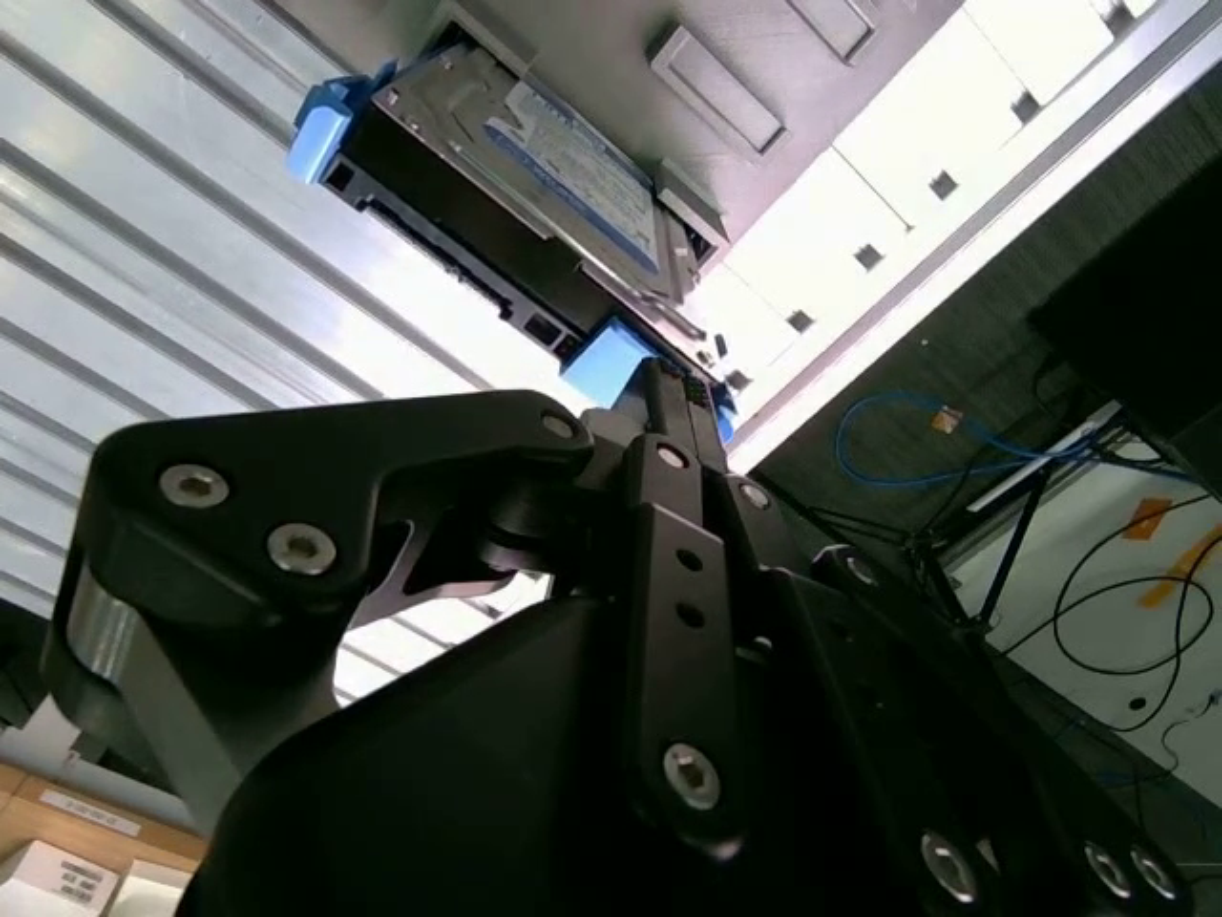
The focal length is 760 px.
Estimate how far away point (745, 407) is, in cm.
36.8
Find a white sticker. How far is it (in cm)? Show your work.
Position in the image: (566, 153)
Edges: (506, 105), (656, 230)
Apparent size = sqrt((656 - 506)**2 + (230 - 105)**2) = 195 px
Actual size ~ 5.8 cm
Distance = focal length * actual size / apparent size = 760 * 5.8 / 195 = 22.6 cm
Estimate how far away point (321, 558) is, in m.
0.07
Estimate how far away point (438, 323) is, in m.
0.34
